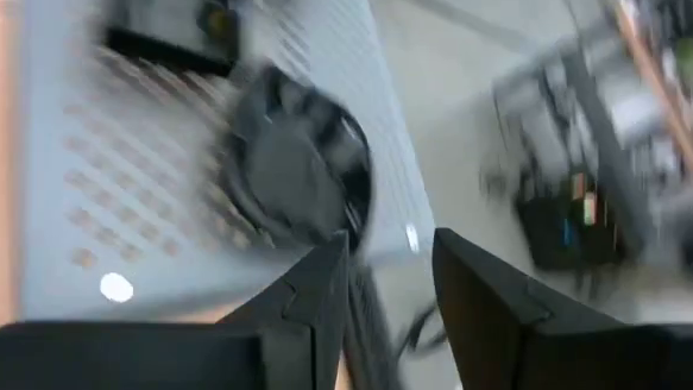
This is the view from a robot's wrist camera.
Along the tool axis, the round mini plate at (295,170) sits beyond the tool tip by 8.6 cm.
